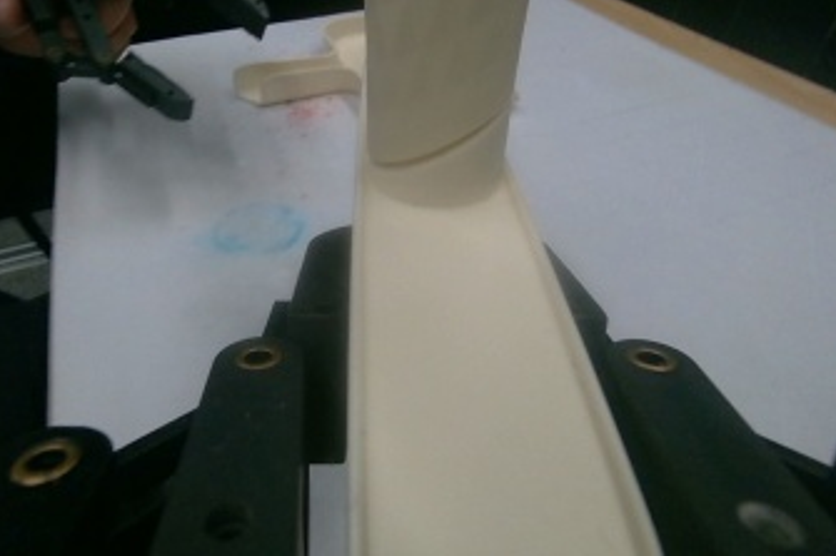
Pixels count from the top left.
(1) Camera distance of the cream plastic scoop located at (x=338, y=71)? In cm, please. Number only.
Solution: 39.8
